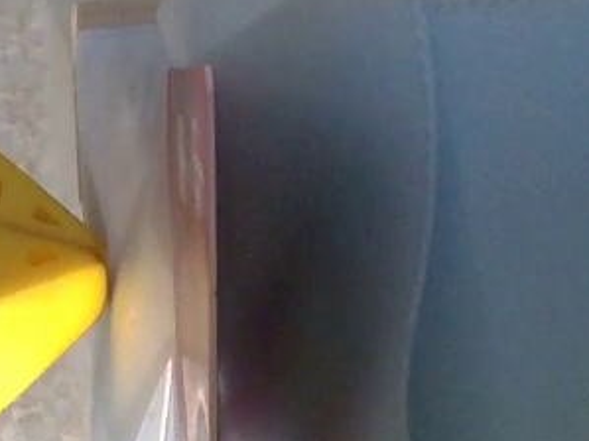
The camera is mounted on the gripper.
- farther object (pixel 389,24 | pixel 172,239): Pixel 172,239
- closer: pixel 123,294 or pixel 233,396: Pixel 233,396
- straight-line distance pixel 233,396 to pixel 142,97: 0.056 meters
